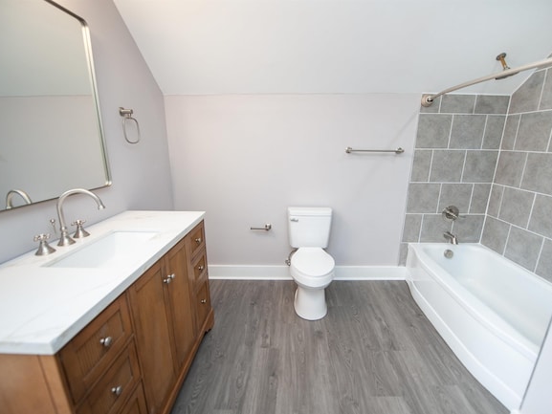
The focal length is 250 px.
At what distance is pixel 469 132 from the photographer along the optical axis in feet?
6.88

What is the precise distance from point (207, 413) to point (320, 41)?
2319mm

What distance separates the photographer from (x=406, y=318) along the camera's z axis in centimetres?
194

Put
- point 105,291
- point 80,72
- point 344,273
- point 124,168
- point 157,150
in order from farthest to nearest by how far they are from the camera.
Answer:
point 344,273, point 157,150, point 124,168, point 80,72, point 105,291

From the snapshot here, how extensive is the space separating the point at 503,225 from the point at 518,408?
1442mm

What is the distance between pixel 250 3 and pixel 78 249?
1.64m

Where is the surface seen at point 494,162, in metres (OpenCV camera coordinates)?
(1.92, -0.40, 2.16)

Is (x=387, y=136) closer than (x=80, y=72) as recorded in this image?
No

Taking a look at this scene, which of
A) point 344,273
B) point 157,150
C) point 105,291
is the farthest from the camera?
point 344,273

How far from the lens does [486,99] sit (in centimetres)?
203

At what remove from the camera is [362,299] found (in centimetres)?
218

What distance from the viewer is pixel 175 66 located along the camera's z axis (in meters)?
1.92

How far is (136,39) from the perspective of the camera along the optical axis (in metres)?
1.76

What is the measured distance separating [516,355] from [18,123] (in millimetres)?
2559

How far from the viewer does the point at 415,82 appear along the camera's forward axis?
6.42 ft

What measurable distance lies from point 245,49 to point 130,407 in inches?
81.0

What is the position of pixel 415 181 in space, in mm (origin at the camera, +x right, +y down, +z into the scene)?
(1254, -231, 2217)

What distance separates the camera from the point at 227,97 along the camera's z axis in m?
2.10

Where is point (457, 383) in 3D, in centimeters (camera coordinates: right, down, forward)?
(105, 102, 142)

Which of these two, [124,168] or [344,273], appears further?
[344,273]

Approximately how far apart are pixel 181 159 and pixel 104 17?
1.03m

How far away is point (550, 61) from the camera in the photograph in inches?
44.6

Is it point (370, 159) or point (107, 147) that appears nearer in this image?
point (107, 147)
